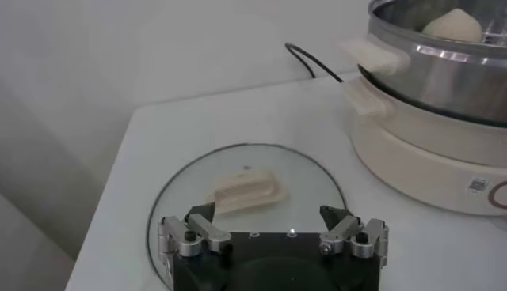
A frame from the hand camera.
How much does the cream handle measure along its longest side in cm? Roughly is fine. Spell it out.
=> ten centimetres
